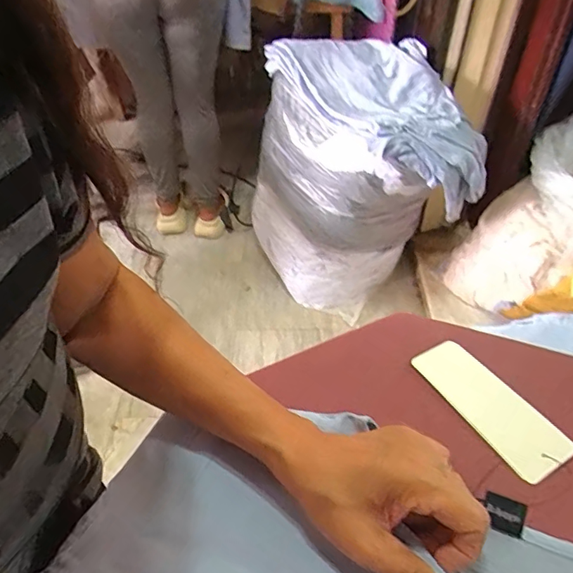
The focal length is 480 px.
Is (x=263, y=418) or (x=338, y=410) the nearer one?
(x=263, y=418)

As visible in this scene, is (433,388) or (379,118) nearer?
(433,388)

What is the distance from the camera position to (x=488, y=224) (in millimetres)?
1424

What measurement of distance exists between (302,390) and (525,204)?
1.129m

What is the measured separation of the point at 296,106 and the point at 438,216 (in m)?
0.616

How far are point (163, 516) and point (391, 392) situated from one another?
19.1 cm

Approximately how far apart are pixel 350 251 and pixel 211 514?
1.138 meters

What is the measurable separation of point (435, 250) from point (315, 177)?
706 mm

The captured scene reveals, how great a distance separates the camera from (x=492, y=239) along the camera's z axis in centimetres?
139.4

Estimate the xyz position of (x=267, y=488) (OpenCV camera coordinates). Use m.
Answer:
(-0.013, 0.141, 0.333)

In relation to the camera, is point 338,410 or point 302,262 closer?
point 338,410

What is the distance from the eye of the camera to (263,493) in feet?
1.088

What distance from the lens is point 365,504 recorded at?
0.278 meters

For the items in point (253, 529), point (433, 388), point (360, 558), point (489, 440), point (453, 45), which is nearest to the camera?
point (360, 558)

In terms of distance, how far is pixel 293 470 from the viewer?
29.5 centimetres

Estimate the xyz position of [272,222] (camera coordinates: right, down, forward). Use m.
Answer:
(-0.043, -0.205, 1.525)

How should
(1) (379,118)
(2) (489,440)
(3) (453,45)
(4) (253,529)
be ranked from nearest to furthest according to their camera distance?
(4) (253,529)
(2) (489,440)
(1) (379,118)
(3) (453,45)

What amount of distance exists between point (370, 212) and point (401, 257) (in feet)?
1.132

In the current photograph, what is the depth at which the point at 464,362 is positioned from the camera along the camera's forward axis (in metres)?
0.394

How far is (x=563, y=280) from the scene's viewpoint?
118.3 centimetres

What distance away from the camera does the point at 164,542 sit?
313 mm

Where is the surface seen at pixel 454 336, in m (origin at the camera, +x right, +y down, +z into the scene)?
(0.147, 0.044, 0.418)

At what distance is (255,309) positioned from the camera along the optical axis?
5.062 feet
